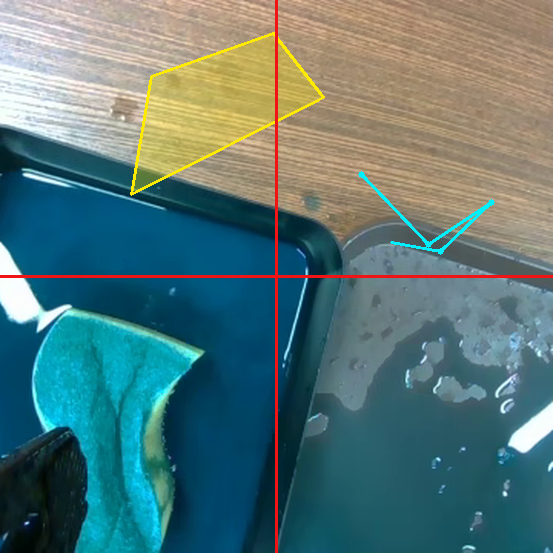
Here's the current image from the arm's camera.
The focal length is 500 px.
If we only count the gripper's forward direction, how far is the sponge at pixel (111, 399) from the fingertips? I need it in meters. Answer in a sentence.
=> Ignoring sideways offset, the sponge at pixel (111, 399) is ahead of the fingertips along the tool axis by 0.107 m.
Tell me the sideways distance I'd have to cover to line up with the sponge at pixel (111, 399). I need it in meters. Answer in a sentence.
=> The left/right gap between the gripper fingers and the sponge at pixel (111, 399) measures 0.101 m to the left.
